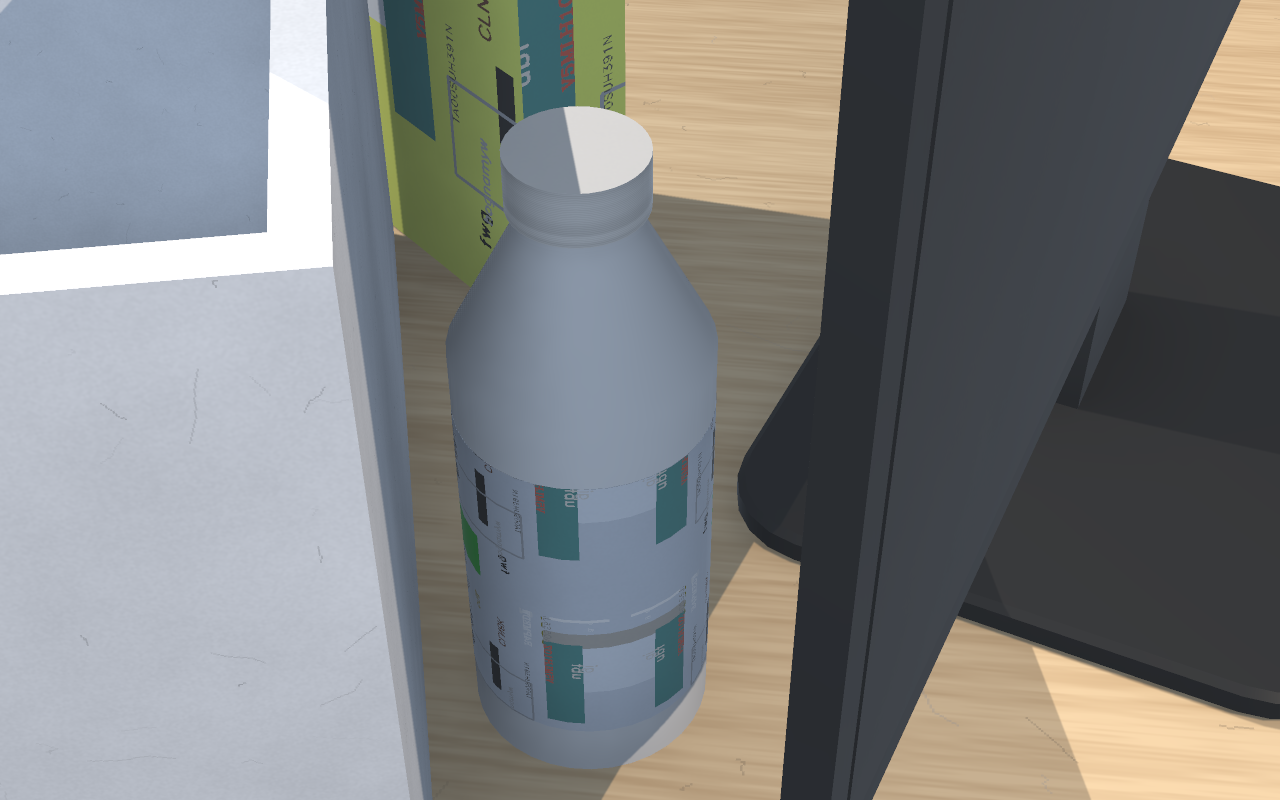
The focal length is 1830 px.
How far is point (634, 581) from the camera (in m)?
0.403
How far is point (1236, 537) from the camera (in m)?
0.488
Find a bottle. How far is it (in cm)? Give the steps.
Pixel: (584, 452)
Endpoints: (453, 437), (714, 437)
Apparent size = 714 - 453 = 261 px
Real size ≈ 5.6 cm
Depth = focal length * real size / apparent size = 1830 * 5.6 / 261 = 39.3 cm
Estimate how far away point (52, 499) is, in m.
0.256
